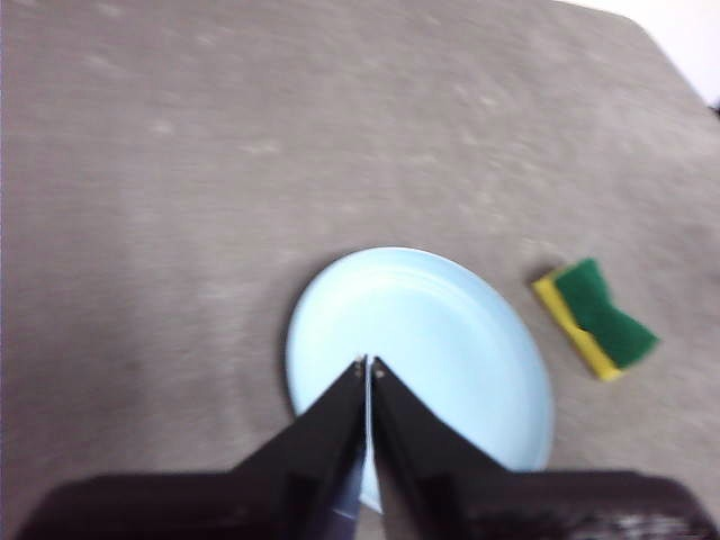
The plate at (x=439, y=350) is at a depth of 393 millimetres.
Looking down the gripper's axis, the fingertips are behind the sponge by 300 millimetres.
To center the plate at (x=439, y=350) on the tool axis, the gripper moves 54 millimetres to the right and 123 millimetres down.
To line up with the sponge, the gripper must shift right.
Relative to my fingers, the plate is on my right.
